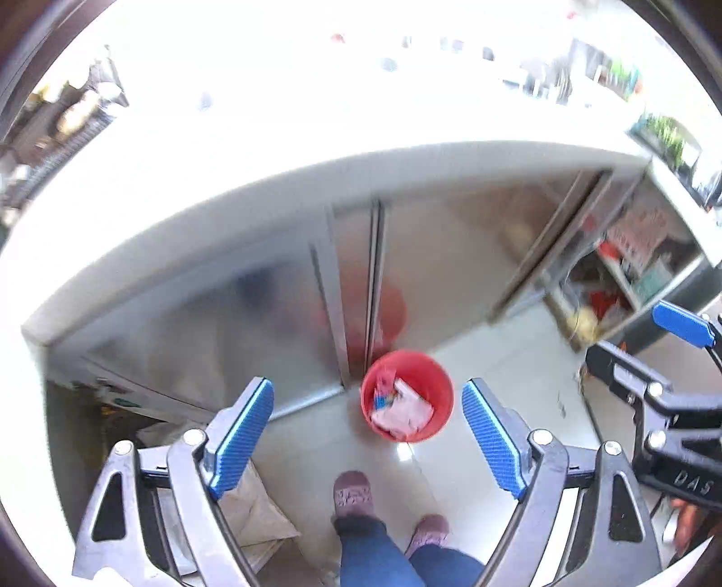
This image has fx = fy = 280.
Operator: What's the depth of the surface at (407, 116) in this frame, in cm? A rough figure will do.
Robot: Roughly 16 centimetres.
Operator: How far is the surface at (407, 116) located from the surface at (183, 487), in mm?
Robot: They're about 233 millimetres apart.
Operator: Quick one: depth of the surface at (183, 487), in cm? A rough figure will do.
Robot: Roughly 5 centimetres from the viewpoint.
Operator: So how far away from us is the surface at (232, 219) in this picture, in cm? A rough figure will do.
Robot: Roughly 15 centimetres.
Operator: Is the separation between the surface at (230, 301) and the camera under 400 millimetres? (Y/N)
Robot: Y.
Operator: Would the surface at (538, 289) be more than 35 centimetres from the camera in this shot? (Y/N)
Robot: Y.
